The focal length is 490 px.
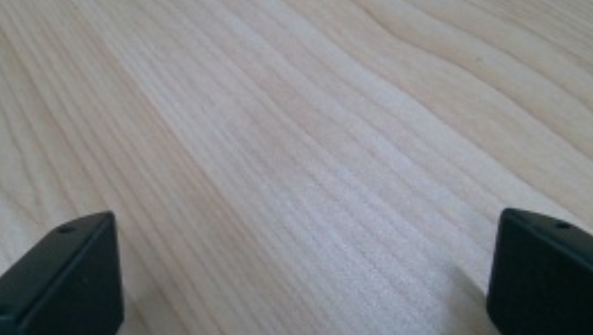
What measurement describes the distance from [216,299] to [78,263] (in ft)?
0.14

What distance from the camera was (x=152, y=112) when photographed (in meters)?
0.13

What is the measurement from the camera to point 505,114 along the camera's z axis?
134 mm

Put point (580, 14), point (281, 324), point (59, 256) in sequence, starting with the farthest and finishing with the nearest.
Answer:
1. point (580, 14)
2. point (281, 324)
3. point (59, 256)

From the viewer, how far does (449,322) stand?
0.10 m

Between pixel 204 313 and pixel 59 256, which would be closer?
pixel 59 256

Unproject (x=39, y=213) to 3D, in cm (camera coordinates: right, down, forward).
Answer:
(-5.9, 1.1, 10.9)

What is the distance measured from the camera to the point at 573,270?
74 mm

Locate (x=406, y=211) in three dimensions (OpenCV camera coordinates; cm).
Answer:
(2.5, 1.0, 11.6)

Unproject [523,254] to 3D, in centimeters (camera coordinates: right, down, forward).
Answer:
(3.8, 1.5, 8.4)

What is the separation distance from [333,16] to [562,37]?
6.6 cm

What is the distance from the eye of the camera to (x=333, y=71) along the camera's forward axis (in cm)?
13.9

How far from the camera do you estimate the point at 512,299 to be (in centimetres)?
8.7

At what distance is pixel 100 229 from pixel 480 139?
96mm

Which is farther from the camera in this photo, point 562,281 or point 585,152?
point 585,152

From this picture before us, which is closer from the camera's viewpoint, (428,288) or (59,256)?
(59,256)

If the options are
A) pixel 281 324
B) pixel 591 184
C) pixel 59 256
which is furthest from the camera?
pixel 591 184

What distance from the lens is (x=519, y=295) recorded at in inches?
3.35

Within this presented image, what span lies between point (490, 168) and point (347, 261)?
4.4 cm

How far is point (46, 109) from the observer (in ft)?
0.41

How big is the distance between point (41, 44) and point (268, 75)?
66 millimetres

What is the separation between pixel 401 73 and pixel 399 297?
2.53 inches

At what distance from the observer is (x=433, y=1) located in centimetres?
15.7
